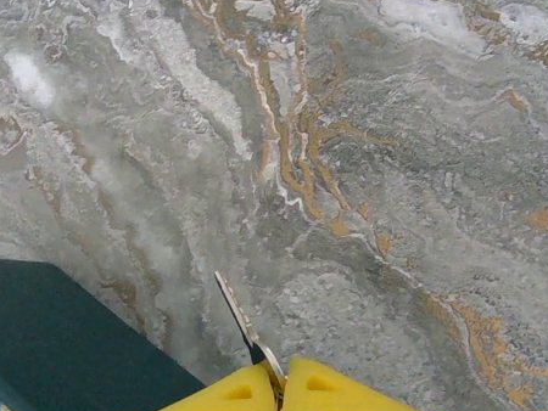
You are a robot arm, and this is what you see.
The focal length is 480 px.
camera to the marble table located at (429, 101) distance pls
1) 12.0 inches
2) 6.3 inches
2) 6.3 inches
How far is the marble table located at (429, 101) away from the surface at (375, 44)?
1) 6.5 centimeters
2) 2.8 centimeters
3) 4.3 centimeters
2) 2.8 centimeters
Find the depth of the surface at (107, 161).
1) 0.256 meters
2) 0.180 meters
2) 0.180 meters
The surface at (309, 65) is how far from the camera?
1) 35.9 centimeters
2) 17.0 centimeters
2) 17.0 centimeters
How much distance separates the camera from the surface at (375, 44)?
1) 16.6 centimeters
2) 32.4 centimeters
1) 16.6 centimeters
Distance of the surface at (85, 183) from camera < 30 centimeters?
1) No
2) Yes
2) Yes
